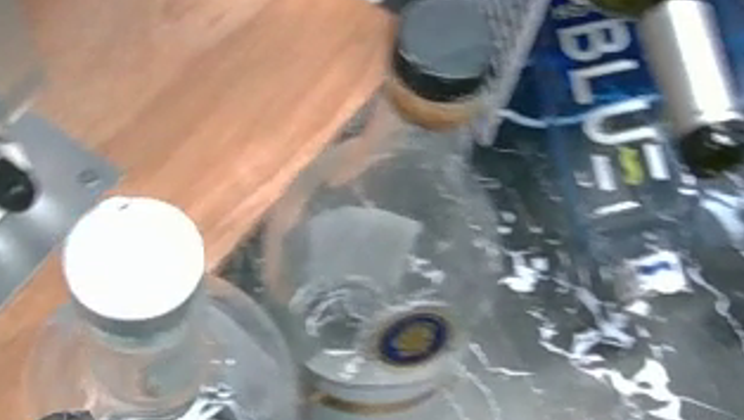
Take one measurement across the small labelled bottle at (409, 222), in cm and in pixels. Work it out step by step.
True size ≈ 8.2 cm
Opposite edges: (267, 227), (497, 219)
Size in pixels = √((497 − 267)² + (227 − 219)²) = 230 px
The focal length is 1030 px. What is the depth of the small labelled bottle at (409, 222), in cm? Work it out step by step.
Depth = focal length × true size ÷ size in pixels = 1030 × 8.2 ÷ 230 = 36.7 cm
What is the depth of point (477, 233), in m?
0.353
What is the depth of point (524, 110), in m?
0.556
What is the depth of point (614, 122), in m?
0.489
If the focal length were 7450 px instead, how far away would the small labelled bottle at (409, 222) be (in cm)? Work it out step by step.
Depth = focal length × true size ÷ size in pixels = 7450 × 8.2 ÷ 230 = 265.6 cm
